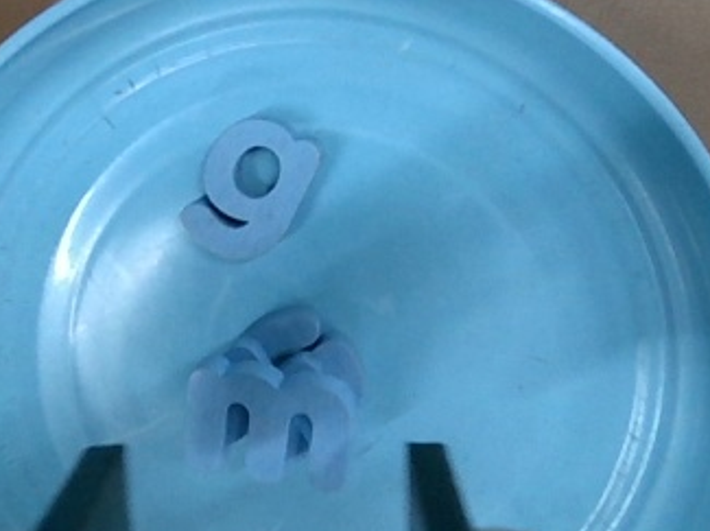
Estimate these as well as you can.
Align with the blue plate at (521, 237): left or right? The answer is right.
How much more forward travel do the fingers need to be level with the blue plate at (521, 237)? About 3.6 centimetres, forward only.
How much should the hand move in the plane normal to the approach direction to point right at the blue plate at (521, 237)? Move the gripper 5.8 centimetres right and 4.2 centimetres up.
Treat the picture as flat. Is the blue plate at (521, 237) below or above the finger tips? The blue plate at (521, 237) appears above the finger tips in the picture.
